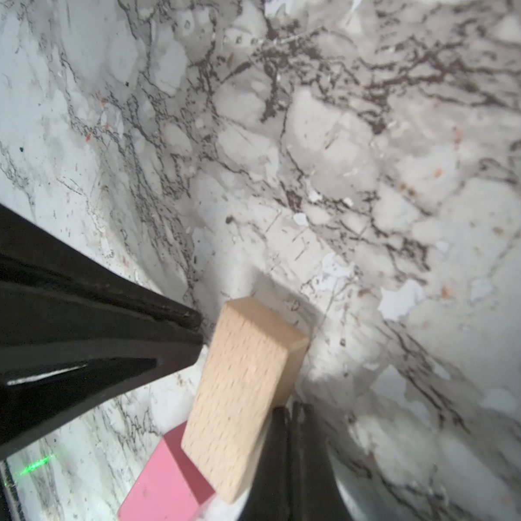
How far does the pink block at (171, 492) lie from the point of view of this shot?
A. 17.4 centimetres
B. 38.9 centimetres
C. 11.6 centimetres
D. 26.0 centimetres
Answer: C
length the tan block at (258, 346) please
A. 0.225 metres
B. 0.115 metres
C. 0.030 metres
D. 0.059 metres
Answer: D
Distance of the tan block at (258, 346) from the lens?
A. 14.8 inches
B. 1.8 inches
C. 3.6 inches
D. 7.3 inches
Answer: C
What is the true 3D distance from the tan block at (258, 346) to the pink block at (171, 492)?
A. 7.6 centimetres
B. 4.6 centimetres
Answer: A
